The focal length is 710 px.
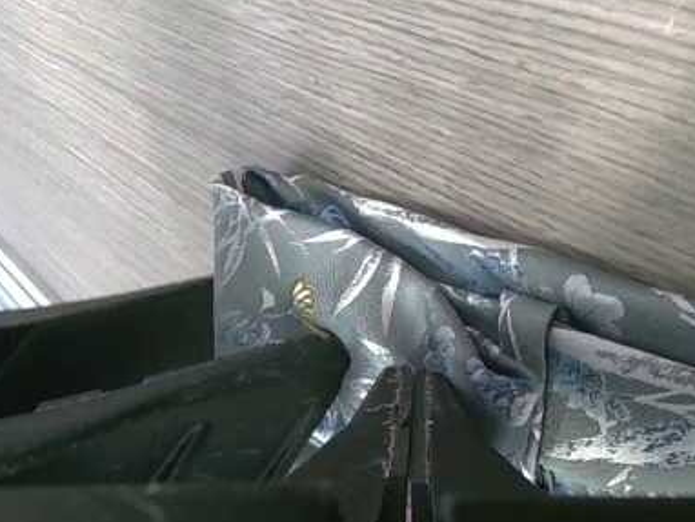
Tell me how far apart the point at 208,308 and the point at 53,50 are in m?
0.139

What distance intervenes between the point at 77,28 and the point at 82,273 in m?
0.146

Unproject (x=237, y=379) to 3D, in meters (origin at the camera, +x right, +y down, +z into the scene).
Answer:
(-0.023, 0.025, 0.151)

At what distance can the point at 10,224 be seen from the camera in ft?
1.461

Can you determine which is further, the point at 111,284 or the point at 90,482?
the point at 111,284

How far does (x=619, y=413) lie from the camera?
0.112m

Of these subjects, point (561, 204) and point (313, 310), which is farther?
point (313, 310)

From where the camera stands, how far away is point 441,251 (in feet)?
0.468

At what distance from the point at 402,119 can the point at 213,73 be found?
7.4 cm

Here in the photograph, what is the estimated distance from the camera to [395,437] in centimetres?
10.3

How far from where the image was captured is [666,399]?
0.106 m

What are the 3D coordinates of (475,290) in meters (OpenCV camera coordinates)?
(0.025, 0.006, 0.138)

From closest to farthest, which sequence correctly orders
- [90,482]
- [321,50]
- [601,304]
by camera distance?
[601,304]
[90,482]
[321,50]

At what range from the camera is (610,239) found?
0.117m

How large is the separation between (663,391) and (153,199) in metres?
0.202

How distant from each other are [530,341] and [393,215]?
1.74 inches

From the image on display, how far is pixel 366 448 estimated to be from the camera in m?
0.098

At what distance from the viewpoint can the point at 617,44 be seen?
10.4 cm

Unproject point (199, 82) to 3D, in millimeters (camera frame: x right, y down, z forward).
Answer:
(-41, -50, 209)

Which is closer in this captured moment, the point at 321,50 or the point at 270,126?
the point at 321,50

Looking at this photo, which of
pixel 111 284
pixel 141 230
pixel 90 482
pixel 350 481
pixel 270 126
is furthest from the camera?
pixel 111 284

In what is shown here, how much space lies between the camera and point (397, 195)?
0.158 meters

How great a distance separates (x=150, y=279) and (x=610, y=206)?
0.222 metres
